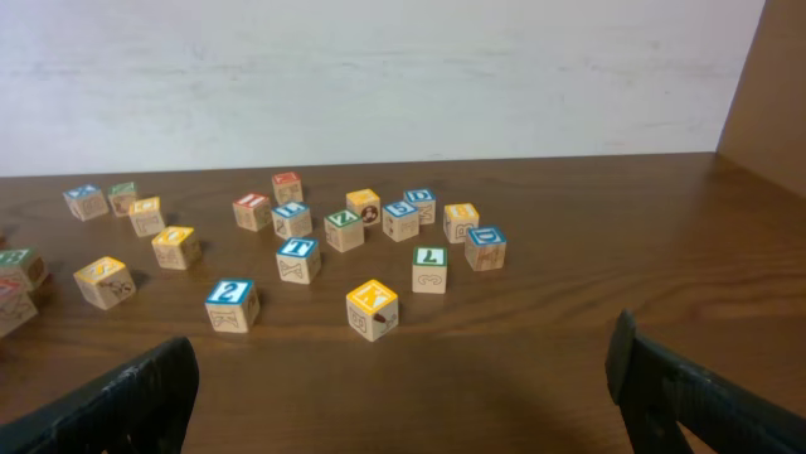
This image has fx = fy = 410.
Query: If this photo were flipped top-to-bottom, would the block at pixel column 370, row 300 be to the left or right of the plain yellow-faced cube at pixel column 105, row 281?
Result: right
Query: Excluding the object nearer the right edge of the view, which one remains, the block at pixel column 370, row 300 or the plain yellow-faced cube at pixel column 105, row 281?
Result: the plain yellow-faced cube
